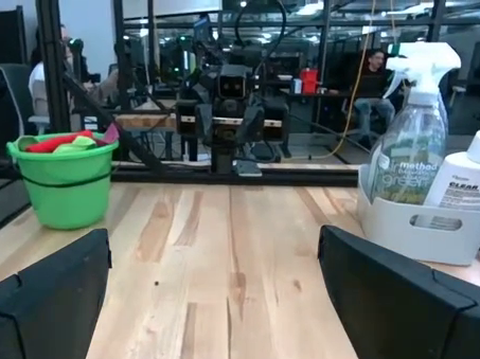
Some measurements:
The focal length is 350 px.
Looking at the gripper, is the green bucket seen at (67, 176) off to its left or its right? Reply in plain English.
In the photo, the green bucket is found to the left of the gripper.
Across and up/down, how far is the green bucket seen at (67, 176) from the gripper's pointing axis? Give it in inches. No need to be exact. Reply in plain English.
Aligning the claw with the green bucket seen at (67, 176) in the gripper's own frame takes 7 inches left and 4 inches down.
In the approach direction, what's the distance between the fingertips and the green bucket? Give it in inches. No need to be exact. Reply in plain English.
The remaining forward travel before the fingers are even with the green bucket is 15 inches.
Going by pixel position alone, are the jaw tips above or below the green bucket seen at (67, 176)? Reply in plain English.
In the picture, the jaw tips are below the green bucket seen at (67, 176).
